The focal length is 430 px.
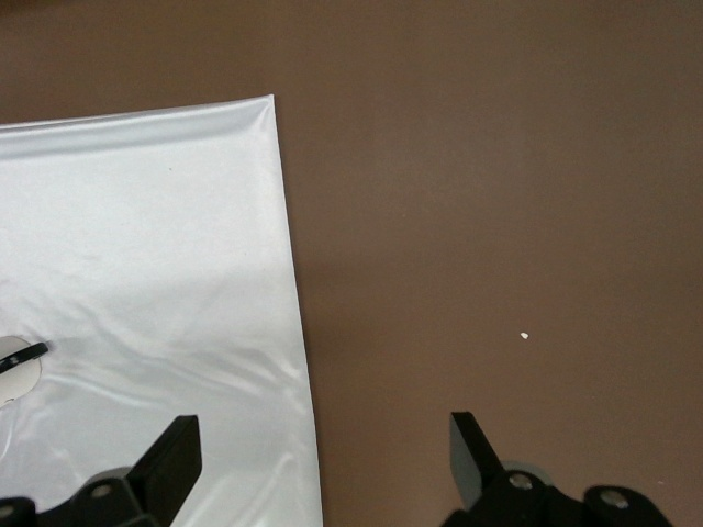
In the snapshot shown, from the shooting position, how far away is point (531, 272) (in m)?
0.576

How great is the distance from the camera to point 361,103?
555 mm

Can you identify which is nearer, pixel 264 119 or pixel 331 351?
pixel 264 119

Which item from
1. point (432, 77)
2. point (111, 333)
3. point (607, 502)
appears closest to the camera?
point (607, 502)

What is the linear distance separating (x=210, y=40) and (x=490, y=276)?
1.588 ft

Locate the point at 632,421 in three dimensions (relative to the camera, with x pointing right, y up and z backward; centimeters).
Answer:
(39.4, -22.1, -59.6)

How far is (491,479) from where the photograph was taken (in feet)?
0.368

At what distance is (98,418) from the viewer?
60.2 centimetres

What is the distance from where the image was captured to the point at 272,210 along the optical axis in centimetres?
56.8

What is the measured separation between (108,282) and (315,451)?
37.4 cm

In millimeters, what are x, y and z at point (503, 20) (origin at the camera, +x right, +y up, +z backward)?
(193, 315, -542)

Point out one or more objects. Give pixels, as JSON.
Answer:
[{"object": "mug", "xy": [12, 372]}]

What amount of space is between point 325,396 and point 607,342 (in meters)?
0.400

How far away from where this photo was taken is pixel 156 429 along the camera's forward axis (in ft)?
1.978

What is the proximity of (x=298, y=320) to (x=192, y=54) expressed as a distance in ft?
1.237

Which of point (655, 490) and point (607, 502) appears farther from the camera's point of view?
point (655, 490)

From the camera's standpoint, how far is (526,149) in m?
0.559

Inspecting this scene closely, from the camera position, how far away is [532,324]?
58.3 cm
